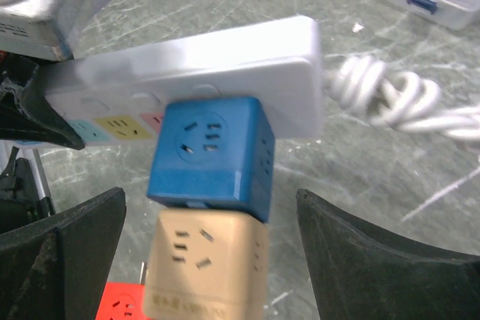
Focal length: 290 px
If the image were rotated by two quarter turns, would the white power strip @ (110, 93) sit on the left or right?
right
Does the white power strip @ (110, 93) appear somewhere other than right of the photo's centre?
yes
